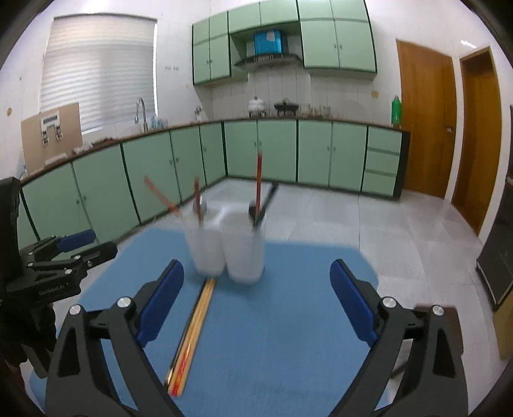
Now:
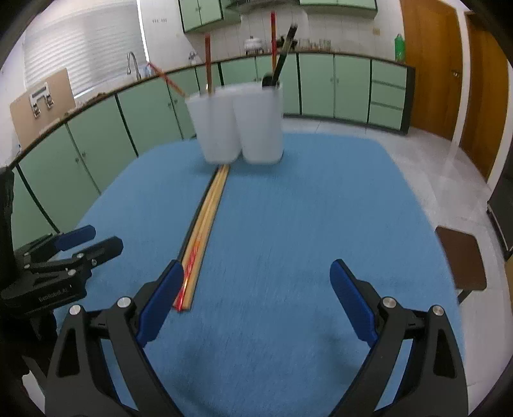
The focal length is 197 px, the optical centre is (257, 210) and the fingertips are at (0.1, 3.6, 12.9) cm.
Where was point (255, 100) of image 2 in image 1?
[240, 238]
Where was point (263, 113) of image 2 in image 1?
[246, 248]
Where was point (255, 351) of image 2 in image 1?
out of view
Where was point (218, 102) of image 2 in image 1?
[208, 232]
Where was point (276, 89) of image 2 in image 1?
[258, 229]
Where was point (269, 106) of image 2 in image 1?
[251, 243]
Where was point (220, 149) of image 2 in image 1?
[208, 262]
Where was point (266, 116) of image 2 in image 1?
[248, 249]
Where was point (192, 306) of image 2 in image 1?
[183, 394]
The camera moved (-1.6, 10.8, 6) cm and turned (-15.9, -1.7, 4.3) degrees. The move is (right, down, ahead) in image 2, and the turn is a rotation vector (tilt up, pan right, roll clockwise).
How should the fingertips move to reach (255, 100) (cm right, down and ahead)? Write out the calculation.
Same point in image 1: (240, 238)
Lens distortion: too large to triangulate
Depth by eye ≈ 23.8 cm
Right of the camera ≈ -0.2 cm
Down from the camera ≈ -14.9 cm
Offset = (right, down, depth) - fingertips = (-0.2, -14.9, 23.8) - (0.1, 3.6, 12.9) = (-0.3, -18.5, 10.9) cm
Between the fingers? no
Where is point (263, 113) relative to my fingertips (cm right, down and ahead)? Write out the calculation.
Same point in image 1: (246, 248)
Lens distortion: too large to triangulate
Depth by eye ≈ 25.3 cm
Right of the camera ≈ 0.9 cm
Down from the camera ≈ -13.5 cm
Offset = (right, down, depth) - fingertips = (0.9, -13.5, 25.3) - (0.1, 3.6, 12.9) = (0.8, -17.1, 12.4) cm
Between the fingers? no
